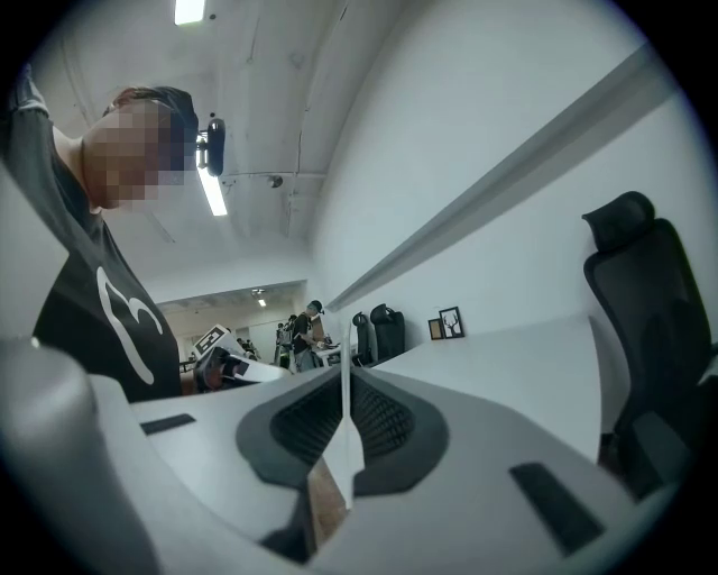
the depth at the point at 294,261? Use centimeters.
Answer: 299.3 cm.
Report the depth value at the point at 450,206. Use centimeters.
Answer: 76.5 cm.
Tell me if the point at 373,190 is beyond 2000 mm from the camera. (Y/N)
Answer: N.
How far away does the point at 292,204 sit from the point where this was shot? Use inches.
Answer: 91.0 in.
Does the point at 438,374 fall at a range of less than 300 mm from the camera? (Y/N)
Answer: N.
